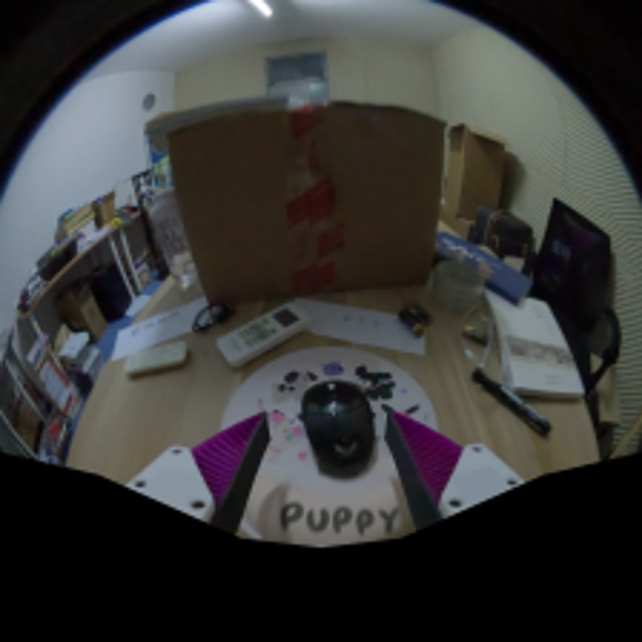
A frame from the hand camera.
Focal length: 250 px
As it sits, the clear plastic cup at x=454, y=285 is 5.0 centimetres tall.
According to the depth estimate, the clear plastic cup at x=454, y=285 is 36.5 centimetres from the camera.
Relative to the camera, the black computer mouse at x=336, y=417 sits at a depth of 20.3 centimetres.
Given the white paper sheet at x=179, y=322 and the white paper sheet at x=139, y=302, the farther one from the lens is the white paper sheet at x=139, y=302.
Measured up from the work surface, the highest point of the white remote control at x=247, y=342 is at 2.0 centimetres.
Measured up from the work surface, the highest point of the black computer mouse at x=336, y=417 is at 5.1 centimetres.
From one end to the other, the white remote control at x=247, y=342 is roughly 13.1 centimetres.
